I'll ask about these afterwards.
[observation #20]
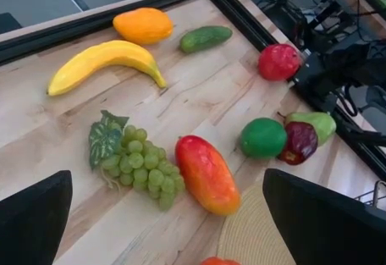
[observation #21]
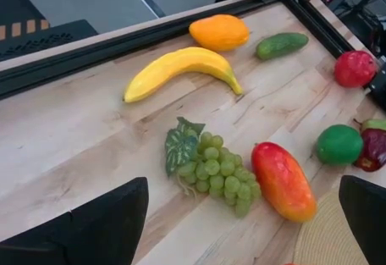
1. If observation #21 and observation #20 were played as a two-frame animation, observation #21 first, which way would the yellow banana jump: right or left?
left
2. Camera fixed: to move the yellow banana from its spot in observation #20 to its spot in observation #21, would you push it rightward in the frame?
yes
